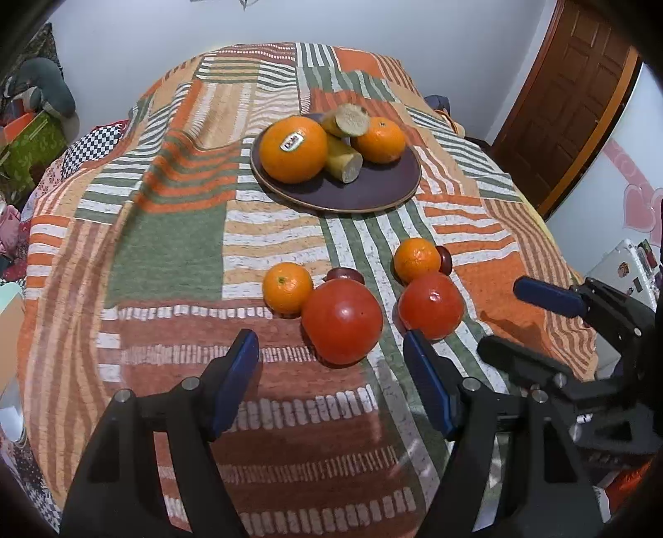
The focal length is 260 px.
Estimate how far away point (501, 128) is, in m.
1.577
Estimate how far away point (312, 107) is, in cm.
34.6
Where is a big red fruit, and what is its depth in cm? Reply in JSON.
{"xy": [342, 321], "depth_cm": 13.2}
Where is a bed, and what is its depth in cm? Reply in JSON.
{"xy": [174, 232], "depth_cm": 19.2}
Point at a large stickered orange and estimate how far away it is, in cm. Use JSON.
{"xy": [295, 149], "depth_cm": 19.8}
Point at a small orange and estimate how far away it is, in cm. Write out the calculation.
Pixel: (287, 288)
Edges: (273, 311), (298, 264)
Size in the image = √((298 - 273)² + (311 - 264)²) = 53 px
Real size ≈ 3.5 cm
Depth = focal length × real size / size in the image = 260 × 3.5 / 53 = 17.2 cm
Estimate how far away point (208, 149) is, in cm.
26.9
